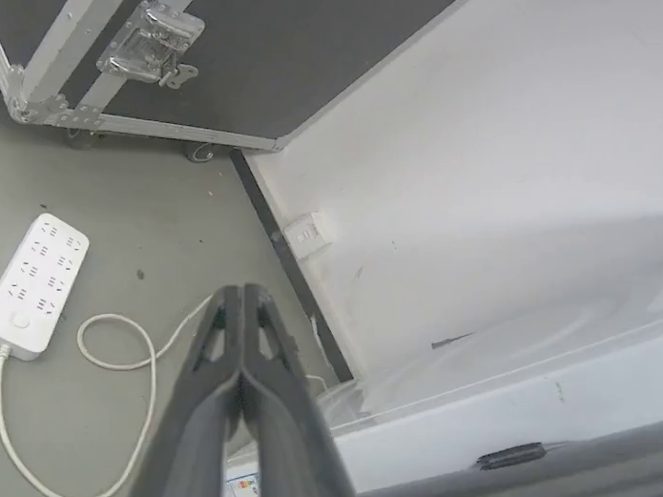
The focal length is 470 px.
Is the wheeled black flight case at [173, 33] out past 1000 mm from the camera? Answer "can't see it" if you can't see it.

No

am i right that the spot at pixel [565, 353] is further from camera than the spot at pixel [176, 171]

No

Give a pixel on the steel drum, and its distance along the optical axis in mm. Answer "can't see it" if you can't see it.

can't see it

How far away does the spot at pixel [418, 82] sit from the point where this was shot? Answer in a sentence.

The depth at the spot at pixel [418, 82] is 1108 mm.

